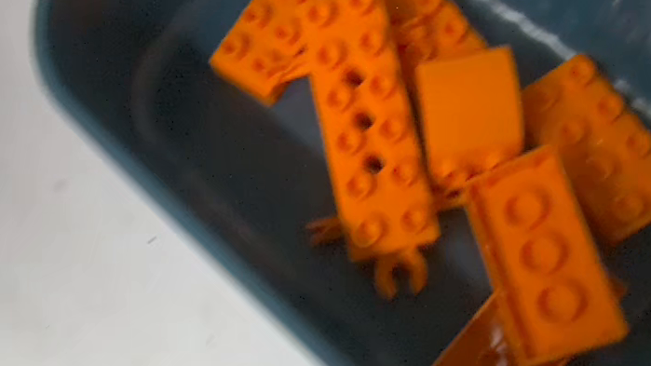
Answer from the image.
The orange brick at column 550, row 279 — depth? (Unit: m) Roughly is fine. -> 0.21m
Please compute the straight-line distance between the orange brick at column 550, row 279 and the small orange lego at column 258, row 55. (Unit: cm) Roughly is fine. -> 14cm
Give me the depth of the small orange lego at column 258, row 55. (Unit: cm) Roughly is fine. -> 26cm
